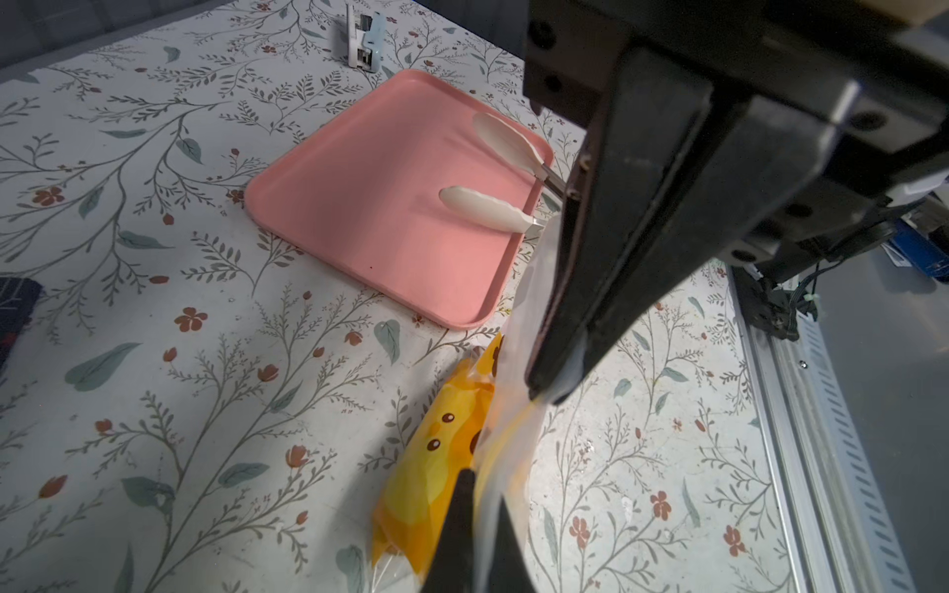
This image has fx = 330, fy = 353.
[INFO] fingertips to the pink tray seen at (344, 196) along approach axis: 9.6 inches.
[INFO] Cam view up-or-down from the gripper axis for the pink tray: Up.
[INFO] the pink tray horizontal side vs hand: Left.
